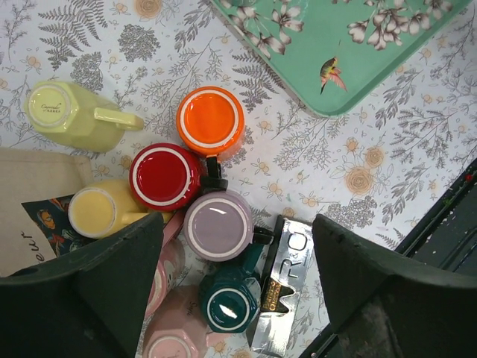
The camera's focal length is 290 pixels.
Quick question: the yellow mug at pixel (103, 208) or the pale yellow-green mug at pixel (71, 115), which is farther from the gripper's fingertips?
the pale yellow-green mug
Which is farther from the tips of the gripper's fingers, the silver packet or the orange mug at pixel (209, 119)?
the silver packet
